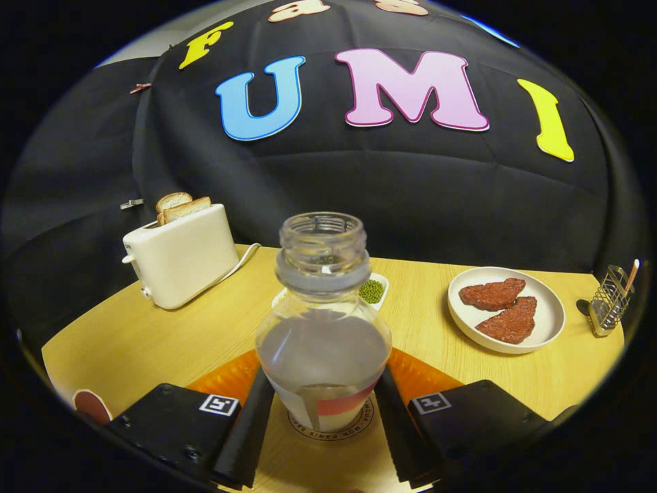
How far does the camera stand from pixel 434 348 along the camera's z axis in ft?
0.651

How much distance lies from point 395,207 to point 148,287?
0.569 metres

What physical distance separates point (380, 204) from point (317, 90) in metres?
0.385

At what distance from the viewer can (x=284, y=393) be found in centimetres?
8.4

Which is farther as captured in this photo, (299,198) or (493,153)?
(299,198)

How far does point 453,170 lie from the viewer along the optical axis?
42.9cm

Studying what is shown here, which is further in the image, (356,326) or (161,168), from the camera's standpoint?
(161,168)

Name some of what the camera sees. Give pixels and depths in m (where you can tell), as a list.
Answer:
- round coaster (341, 434)
- wooden tabletop (171, 335): 0.261 m
- small white dish (378, 292): 0.311 m
- bottle (323, 329): 0.084 m
- white plate (543, 329)
- white toaster (181, 260): 0.351 m

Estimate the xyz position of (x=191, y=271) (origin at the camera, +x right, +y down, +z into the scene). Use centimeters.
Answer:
(-26.2, 5.2, 37.3)

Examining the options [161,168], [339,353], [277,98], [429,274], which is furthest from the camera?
[161,168]

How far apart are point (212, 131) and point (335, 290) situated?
30.73 inches

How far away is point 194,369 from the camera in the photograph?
0.654ft

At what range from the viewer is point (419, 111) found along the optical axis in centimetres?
39.2

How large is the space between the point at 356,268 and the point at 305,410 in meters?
0.094

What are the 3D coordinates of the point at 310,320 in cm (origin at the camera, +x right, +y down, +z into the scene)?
(-0.7, 3.4, 8.5)

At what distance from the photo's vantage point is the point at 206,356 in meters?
0.224

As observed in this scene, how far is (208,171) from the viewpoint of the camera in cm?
64.3

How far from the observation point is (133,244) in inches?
11.09
